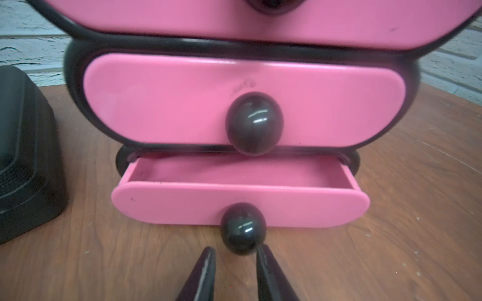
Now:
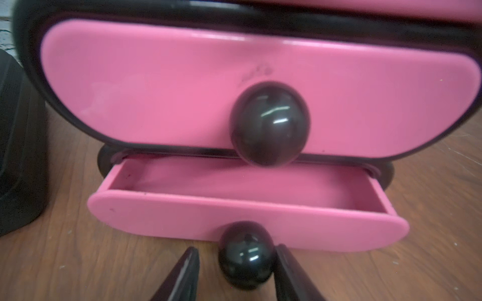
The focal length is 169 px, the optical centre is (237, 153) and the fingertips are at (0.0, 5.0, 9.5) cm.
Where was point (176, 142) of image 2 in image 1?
[183, 141]
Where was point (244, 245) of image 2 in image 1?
[241, 220]
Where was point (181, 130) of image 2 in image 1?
[187, 131]
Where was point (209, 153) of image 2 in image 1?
[210, 149]
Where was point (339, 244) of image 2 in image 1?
[319, 221]
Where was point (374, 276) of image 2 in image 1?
[350, 246]
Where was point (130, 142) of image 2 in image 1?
[145, 142]
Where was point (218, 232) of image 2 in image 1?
[220, 215]
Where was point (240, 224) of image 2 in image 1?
[237, 205]
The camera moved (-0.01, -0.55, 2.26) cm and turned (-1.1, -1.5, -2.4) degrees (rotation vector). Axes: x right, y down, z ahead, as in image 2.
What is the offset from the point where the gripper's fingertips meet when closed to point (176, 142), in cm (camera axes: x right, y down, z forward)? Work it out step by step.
Match in image 1: (183, 141)
Lens distortion: small
Corrected for the turn = (183, 141) rotated by (1.1, 1.5, 2.4) degrees = (188, 136)
Shift in x = 188 - 176 = 12 px
Pixels from centre = 188 - 237 = -49 px
Depth = (focal length * move right - pixels from centre * move ahead) / shift = (169 * (-0.01) - (-49) * 2.26) / 12 = (-1.69 - (-110.74)) / 12 = 109.05 / 12 = 9.1 cm
Right of the camera = (x - centre x) * depth / focal length = (176 - 237) * 9.1 / 169 = -3.3 cm
Down from the camera = (y - centre y) * depth / focal length = (142 - 153) * 9.1 / 169 = -0.6 cm
From the fingertips = (right, down, depth) - fingertips = (-3.3, -0.6, 9.1) - (0.0, 5.0, 9.5) = (-3.3, -5.6, -0.4) cm
Between the fingers? no
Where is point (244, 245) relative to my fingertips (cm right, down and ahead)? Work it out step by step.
Match in image 1: (241, 220)
Lens distortion: small
Corrected for the turn = (241, 220) rotated by (1.1, 1.5, 2.4) degrees = (243, 217)
Shift in y = 217 - 245 = -28 px
Pixels from centre = 217 - 153 = 64 px
Depth = (focal length * move down - pixels from centre * move ahead) / shift = (169 * (-0.55) - 64 * 2.26) / (-28) = (-92.95 - 144.64) / (-28) = -237.59 / (-28) = 8.5 cm
Right of the camera ≈ 0.3 cm
Down from the camera ≈ 4.3 cm
From the fingertips = (right, down, depth) - fingertips = (0.3, 4.3, 8.5) - (0.0, 5.0, 9.5) = (0.3, -0.7, -1.0) cm
Between the fingers? maybe
